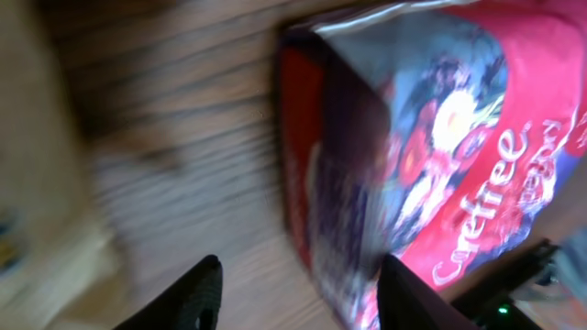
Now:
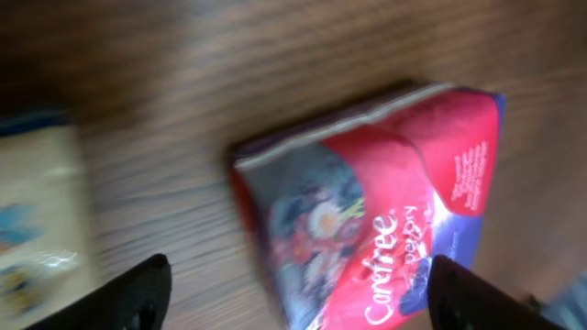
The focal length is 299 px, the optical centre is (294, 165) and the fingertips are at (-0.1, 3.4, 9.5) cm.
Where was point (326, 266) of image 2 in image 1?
[429, 195]
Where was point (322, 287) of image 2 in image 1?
[411, 228]
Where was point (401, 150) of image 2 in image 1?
[562, 31]
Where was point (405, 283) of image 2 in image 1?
[496, 237]
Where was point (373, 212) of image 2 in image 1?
[507, 122]
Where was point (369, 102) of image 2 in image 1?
out of view
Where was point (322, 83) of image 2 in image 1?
out of view
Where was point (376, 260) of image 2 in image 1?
[480, 199]
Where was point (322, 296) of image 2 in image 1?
[405, 241]
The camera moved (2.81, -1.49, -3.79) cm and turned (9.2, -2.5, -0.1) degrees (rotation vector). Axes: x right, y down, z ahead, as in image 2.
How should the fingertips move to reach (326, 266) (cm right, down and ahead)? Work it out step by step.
Same point in image 1: (429, 195)
Lens distortion: small
Without the rotation = (429, 195) rotated by (-9.2, 2.5, 0.1) degrees = (449, 246)
Parallax in x = 449 − 326 = 123 px
Pixels from centre = 449 − 294 = 155 px
Depth = (focal length × move right − pixels from centre × move ahead) ÷ parallax = (299 × 2.81 − 155 × (-3.79)) ÷ 123 = (840.19 − (-587.45)) ÷ 123 = 1427.64 ÷ 123 = 11.6 cm
Right of the camera = (x − centre x) × depth ÷ focal length = (326 − 294) × 11.6 ÷ 299 = 1.2 cm
Down from the camera = (y − centre y) × depth ÷ focal length = (266 − 165) × 11.6 ÷ 299 = 3.9 cm
From the fingertips = (right, down, depth) − fingertips = (1.2, 3.9, 11.6) − (-0.1, 3.4, 9.5) = (1.3, 0.5, 2.1) cm
Between the fingers? no
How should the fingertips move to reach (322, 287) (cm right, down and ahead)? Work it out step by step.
Same point in image 1: (411, 228)
Lens distortion: small
Without the rotation = (411, 228) rotated by (-9.2, 2.5, 0.1) degrees = (432, 282)
Parallax in x = 432 − 322 = 110 px
Pixels from centre = 432 − 294 = 138 px
Depth = (focal length × move right − pixels from centre × move ahead) ÷ parallax = (299 × 2.81 − 138 × (-3.79)) ÷ 110 = (840.19 − (-523.02)) ÷ 110 = 1363.21 ÷ 110 = 12.4 cm
Right of the camera = (x − centre x) × depth ÷ focal length = (322 − 294) × 12.4 ÷ 299 = 1.2 cm
Down from the camera = (y − centre y) × depth ÷ focal length = (287 − 165) × 12.4 ÷ 299 = 5.1 cm
From the fingertips = (right, down, depth) − fingertips = (1.2, 5.1, 12.4) − (-0.1, 3.4, 9.5) = (1.3, 1.7, 2.9) cm
Between the fingers? no
